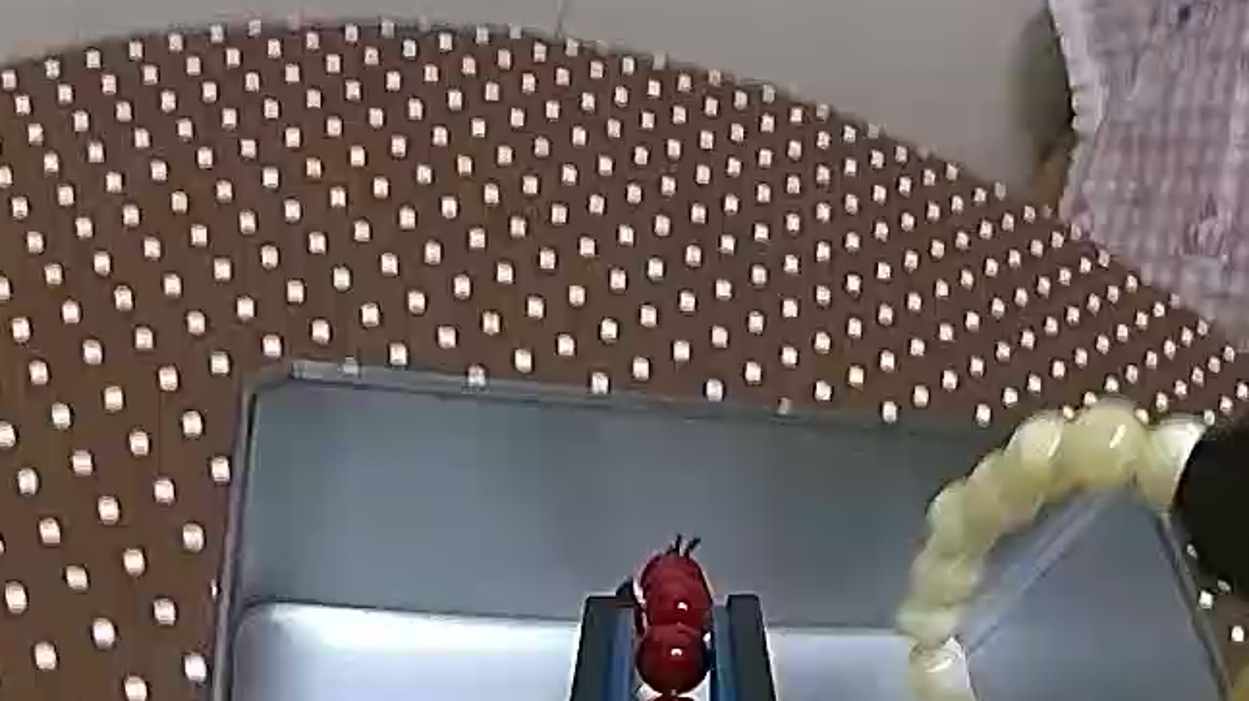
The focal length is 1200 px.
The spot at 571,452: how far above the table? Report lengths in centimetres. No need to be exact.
6 cm

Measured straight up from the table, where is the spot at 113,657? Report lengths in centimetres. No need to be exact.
0 cm

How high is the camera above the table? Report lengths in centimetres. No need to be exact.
18 cm

